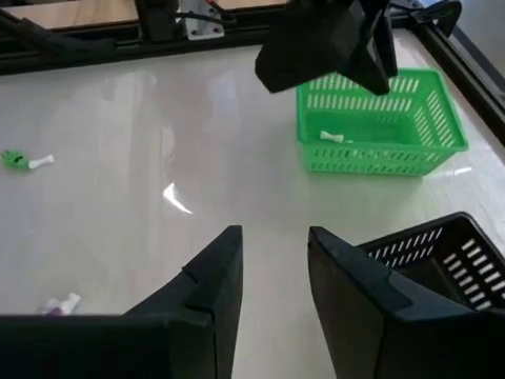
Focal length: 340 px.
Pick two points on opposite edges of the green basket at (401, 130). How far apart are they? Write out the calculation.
Physical span ≈ 15.0 cm
Opposite edges: (297, 126), (459, 120)
Span in the image = √((459 - 297)² + (126 - 120)²) = 162 px
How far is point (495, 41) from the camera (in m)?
1.891
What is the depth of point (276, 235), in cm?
31.3
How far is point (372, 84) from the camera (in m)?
0.276
